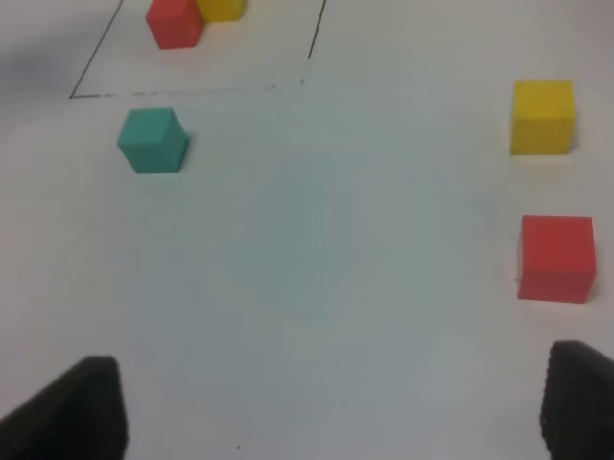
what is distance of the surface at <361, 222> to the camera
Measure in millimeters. Around 407 millimeters.
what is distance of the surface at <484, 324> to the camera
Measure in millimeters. Around 348 millimeters.
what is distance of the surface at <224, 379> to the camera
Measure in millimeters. Around 350 millimeters.
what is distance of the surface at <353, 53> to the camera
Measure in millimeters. Around 526 millimeters.
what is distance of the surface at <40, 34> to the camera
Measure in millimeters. Around 619 millimeters.
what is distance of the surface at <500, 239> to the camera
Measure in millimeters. Around 382 millimeters.
